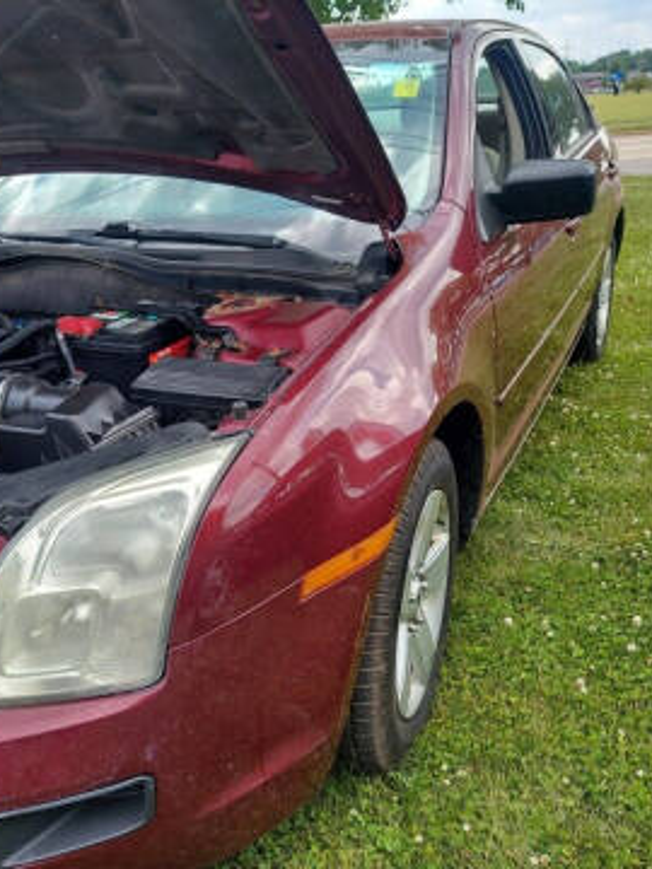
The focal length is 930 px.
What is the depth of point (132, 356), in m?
2.205
